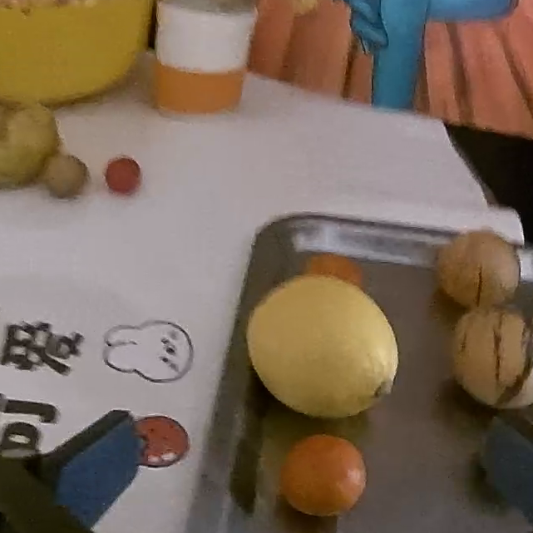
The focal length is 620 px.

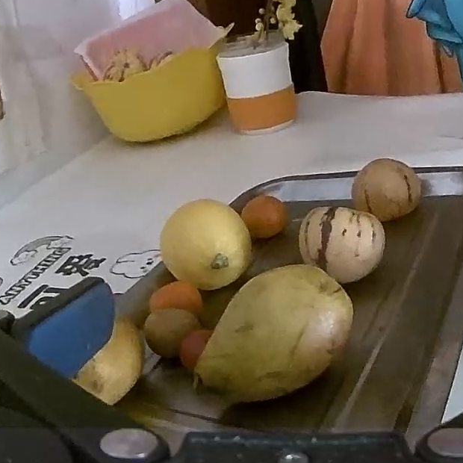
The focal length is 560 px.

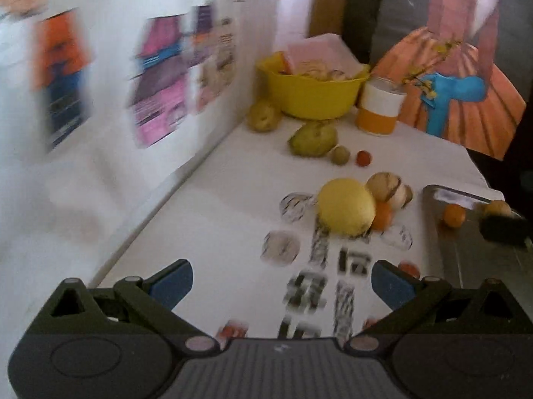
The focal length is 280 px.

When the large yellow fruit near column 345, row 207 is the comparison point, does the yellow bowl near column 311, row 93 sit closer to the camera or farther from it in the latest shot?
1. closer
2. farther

2.

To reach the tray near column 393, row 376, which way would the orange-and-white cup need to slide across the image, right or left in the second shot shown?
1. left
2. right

2.

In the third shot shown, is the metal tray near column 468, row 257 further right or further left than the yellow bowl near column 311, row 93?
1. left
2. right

2.

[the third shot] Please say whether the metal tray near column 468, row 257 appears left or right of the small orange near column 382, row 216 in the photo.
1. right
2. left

1.

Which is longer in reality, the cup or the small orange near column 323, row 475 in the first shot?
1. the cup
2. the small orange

1.

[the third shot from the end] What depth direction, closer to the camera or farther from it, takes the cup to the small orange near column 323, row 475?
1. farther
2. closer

2.

